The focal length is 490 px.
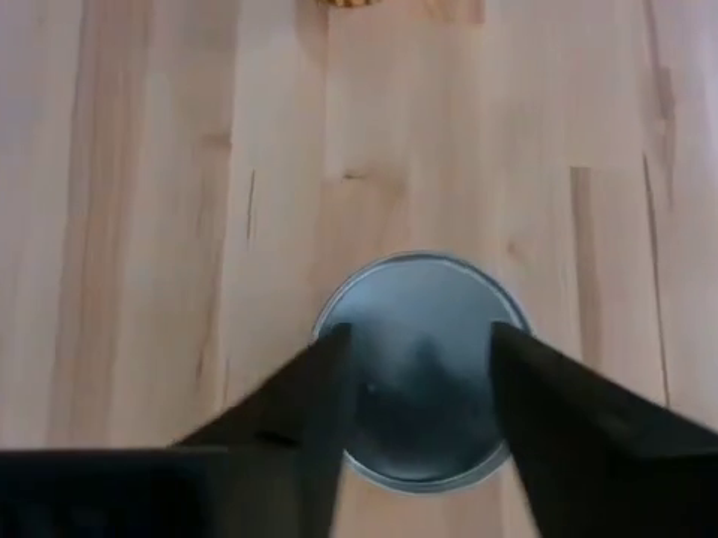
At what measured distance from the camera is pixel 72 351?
0.754ft

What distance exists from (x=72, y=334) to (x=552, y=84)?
0.274 m

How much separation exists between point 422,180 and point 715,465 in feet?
0.716

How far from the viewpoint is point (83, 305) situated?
0.233m

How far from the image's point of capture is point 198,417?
228 millimetres

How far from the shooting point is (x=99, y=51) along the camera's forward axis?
0.254 metres

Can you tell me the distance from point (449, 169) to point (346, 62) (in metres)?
0.079

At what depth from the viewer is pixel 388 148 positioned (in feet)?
0.829

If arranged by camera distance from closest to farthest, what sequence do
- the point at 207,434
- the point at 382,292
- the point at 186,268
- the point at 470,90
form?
the point at 207,434, the point at 382,292, the point at 186,268, the point at 470,90

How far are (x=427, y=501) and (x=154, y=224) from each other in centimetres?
18.4

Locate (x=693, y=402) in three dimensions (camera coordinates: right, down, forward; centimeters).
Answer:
(17.1, 6.9, 23.9)

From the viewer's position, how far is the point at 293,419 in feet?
0.216

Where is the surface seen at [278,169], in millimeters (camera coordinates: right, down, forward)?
(-40, -50, 248)

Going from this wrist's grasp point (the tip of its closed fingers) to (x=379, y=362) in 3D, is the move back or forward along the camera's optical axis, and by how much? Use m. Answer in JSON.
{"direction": "forward", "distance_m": 0.030}

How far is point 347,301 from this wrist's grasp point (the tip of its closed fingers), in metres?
0.039

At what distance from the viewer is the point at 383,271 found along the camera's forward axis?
0.143 meters

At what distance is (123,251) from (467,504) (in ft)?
0.659

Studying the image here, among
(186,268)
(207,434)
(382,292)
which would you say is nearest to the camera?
(207,434)

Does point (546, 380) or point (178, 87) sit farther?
point (178, 87)

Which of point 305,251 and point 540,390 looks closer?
point 540,390

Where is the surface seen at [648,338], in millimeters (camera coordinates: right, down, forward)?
(150, 36, 243)

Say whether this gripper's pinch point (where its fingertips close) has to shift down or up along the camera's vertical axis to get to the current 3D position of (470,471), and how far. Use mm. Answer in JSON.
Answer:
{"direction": "down", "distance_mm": 40}

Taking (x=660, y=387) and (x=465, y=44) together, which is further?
(x=465, y=44)

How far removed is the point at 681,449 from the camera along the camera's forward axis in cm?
5.5

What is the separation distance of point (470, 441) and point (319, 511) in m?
0.074

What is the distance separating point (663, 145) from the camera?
0.261m

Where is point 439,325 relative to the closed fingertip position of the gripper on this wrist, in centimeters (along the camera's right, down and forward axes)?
(0.6, -0.2, 3.3)
